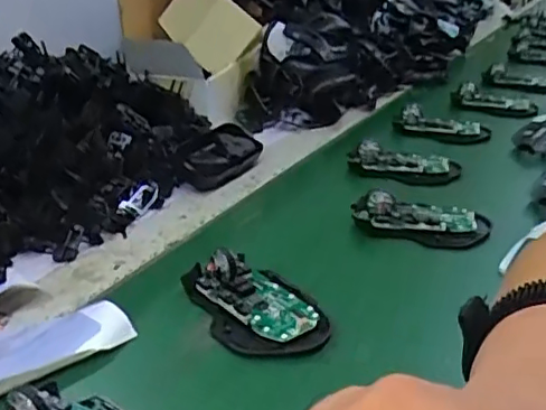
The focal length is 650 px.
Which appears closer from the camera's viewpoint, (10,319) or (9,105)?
(10,319)

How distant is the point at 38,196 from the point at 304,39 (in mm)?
531

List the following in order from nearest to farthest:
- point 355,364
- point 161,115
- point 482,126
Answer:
point 355,364, point 161,115, point 482,126

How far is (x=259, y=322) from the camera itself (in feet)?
1.378

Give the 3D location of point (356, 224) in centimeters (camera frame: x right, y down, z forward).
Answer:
(7.1, 1.7, 55.5)

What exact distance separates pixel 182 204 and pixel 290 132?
0.240m

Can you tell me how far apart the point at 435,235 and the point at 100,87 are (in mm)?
377

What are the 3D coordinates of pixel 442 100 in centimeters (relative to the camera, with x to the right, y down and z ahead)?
(27.1, -16.7, 103.8)

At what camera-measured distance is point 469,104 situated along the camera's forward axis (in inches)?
36.64

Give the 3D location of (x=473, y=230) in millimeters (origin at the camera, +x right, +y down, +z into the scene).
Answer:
(172, 22, 555)

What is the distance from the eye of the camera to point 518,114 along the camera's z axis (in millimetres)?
911

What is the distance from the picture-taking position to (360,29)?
1.078 metres

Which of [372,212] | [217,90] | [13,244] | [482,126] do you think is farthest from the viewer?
[482,126]

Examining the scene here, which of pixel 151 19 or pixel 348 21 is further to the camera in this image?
pixel 348 21

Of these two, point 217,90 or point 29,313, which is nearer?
point 29,313

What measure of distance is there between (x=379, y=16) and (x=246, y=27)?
18.18 inches

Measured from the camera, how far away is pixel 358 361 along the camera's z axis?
15.73 inches

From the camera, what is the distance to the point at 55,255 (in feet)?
1.653

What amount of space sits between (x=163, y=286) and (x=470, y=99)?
62.6 cm

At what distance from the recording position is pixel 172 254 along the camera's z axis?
0.512 m

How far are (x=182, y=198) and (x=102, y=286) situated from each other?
159mm

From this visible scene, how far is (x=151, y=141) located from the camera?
25.89 inches

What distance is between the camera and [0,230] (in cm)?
50.5
